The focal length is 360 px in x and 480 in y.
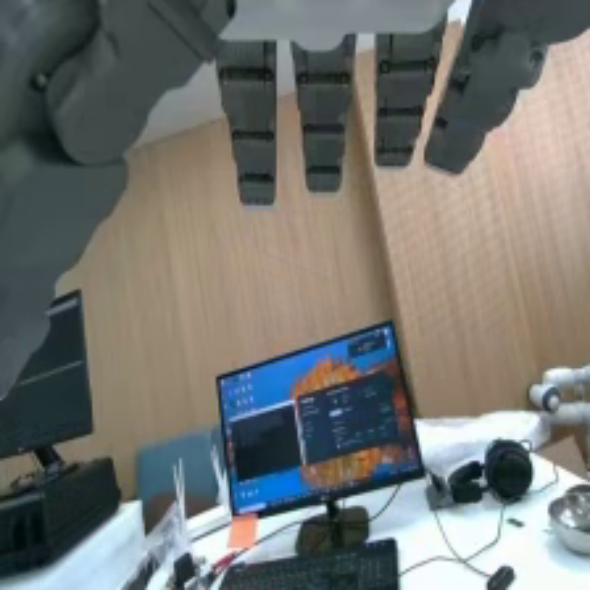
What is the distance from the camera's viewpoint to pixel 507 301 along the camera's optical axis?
97.86 inches

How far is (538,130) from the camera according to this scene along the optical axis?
8.946 feet

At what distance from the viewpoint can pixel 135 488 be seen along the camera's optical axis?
2753 mm

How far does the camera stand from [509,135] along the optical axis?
2.73 meters

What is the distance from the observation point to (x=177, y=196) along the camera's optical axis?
2.97 meters

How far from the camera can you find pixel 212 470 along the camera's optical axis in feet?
8.53

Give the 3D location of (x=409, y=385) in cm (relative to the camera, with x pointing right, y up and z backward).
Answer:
(76.6, -48.0, -249.5)

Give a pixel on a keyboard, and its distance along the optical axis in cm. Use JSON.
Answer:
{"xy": [314, 570], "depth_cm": 84.9}

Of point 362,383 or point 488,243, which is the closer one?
point 362,383

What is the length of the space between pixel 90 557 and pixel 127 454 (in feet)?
6.38

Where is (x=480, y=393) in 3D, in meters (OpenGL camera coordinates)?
(1.223, -0.507, -2.414)

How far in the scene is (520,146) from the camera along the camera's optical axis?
2720mm

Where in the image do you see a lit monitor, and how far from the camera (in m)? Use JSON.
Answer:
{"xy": [320, 422], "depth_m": 1.021}

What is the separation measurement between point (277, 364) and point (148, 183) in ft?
7.92

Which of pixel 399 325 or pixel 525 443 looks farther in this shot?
pixel 399 325

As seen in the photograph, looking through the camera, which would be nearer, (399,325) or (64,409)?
(64,409)

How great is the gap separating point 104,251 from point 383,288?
7.473 feet

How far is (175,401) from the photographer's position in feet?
9.19

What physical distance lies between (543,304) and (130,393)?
3163mm
